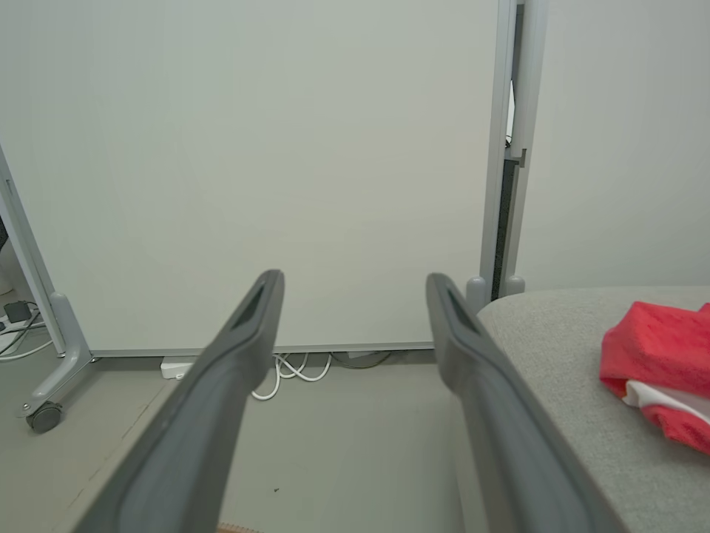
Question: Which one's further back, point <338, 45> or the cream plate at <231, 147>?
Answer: I can't see the cream plate here.

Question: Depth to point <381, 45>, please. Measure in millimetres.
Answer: Approximately 607 millimeters.

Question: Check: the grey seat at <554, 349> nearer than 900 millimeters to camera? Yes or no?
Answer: Yes

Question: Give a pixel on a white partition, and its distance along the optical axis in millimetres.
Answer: <243, 171>, 706 millimeters

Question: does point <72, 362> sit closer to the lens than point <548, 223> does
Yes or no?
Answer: No

